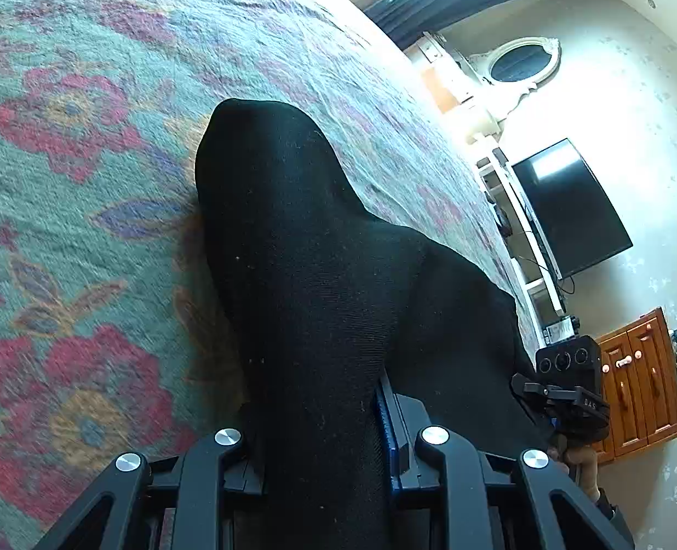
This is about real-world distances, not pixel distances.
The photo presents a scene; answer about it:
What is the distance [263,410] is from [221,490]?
0.031 m

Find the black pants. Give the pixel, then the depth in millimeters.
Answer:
[308, 272], 117 millimeters

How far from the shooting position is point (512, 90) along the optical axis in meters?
2.304

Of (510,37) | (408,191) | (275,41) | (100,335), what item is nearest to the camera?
(100,335)

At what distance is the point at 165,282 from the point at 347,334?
7.4cm

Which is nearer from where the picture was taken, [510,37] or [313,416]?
[313,416]

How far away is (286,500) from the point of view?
0.271ft

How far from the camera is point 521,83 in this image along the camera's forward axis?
88.38 inches

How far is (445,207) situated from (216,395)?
0.482 meters

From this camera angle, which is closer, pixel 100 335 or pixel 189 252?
pixel 100 335

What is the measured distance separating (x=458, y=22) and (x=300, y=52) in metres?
3.346

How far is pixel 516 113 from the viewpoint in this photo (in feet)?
7.490

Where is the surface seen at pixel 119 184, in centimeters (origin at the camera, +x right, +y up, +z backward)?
(-9.4, 4.0, -12.0)

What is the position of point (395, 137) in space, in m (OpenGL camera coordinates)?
(0.088, 0.212, -0.485)

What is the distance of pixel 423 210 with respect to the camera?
42.4cm

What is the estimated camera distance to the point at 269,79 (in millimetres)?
265

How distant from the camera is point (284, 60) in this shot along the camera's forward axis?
1.020 ft

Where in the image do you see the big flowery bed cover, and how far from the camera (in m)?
[56,141], 0.099 m

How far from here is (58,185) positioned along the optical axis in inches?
3.78
